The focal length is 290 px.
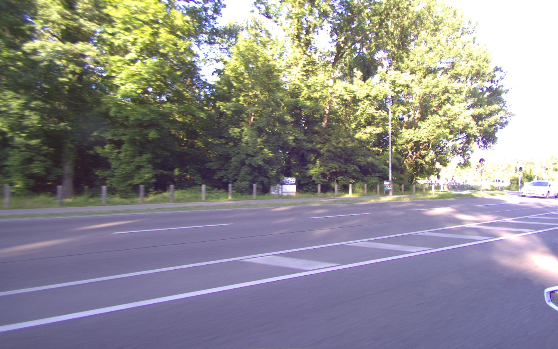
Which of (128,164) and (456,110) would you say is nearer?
(128,164)

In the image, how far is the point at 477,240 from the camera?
6672mm

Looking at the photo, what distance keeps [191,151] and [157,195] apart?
13.8ft

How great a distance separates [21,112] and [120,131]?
4.37 m

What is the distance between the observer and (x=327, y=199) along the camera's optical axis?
51.8ft

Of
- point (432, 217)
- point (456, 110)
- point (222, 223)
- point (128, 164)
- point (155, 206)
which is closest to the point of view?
point (222, 223)

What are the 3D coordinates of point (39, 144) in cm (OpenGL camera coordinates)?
(-1248, 162, -1477)

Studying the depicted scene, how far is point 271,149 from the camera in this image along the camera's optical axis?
65.1 ft

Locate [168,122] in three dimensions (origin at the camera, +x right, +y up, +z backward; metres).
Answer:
(-6.47, 3.00, -16.45)

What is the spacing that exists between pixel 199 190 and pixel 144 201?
4.57m

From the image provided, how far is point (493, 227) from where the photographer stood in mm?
8502

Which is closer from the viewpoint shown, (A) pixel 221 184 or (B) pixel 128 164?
(B) pixel 128 164

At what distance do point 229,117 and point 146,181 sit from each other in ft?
21.5

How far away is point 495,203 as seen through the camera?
52.0 feet

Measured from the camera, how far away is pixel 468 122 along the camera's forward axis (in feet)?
75.1

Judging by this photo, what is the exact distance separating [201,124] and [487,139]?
90.3ft

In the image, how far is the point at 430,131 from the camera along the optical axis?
25722 millimetres

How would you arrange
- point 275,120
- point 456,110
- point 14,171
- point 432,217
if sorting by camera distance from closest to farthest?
1. point 432,217
2. point 14,171
3. point 456,110
4. point 275,120

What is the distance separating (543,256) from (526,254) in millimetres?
253

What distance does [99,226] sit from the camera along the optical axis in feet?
23.4

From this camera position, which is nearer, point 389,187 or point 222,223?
point 222,223

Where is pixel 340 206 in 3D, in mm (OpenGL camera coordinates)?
(2596, -1267, -12534)

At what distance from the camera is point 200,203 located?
12.7 meters
